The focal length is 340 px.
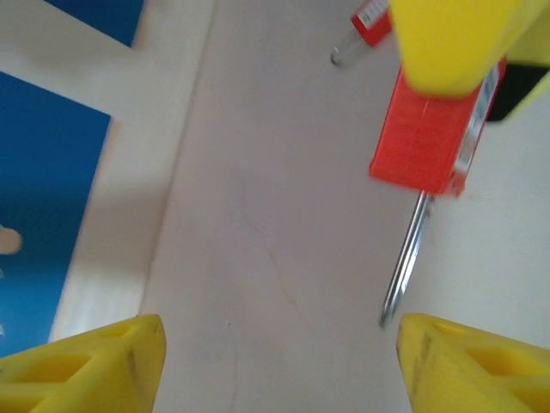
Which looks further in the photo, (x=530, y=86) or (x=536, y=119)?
(x=536, y=119)

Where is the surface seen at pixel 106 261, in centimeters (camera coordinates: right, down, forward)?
(-28.1, 9.3, 55.8)

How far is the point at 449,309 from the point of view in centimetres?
23.6

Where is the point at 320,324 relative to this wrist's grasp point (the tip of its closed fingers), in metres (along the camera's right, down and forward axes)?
(0.040, 0.075, 0.219)

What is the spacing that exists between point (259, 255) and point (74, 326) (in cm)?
35.4

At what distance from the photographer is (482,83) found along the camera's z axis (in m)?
0.077

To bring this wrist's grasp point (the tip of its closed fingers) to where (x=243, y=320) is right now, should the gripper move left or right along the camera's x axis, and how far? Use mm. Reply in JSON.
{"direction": "left", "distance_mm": 38}

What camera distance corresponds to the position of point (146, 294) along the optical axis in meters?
0.589

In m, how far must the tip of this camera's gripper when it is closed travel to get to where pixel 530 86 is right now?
0.102

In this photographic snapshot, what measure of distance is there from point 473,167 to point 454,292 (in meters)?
0.092

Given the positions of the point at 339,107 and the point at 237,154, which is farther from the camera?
the point at 237,154

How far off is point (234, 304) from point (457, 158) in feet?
1.198

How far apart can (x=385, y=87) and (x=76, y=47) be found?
0.482 meters

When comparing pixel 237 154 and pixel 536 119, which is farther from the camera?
pixel 237 154

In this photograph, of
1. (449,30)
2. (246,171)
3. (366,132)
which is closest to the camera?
(449,30)

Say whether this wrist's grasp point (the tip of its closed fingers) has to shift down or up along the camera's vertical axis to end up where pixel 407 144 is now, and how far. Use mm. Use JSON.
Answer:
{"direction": "up", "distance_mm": 50}

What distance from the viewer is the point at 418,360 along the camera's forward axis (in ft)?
0.268

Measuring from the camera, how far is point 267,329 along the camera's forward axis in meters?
0.358

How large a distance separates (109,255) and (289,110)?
0.382m

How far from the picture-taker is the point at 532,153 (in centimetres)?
22.2

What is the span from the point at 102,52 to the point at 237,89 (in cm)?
23.4

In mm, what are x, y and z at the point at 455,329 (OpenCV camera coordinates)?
(43, 29, 79)

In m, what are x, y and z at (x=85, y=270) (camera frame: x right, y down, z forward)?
(-0.305, 0.104, 0.538)

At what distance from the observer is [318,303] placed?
319 mm

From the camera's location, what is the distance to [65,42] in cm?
51.4

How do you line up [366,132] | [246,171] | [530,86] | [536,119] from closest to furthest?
1. [530,86]
2. [536,119]
3. [366,132]
4. [246,171]

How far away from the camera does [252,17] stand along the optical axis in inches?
21.85
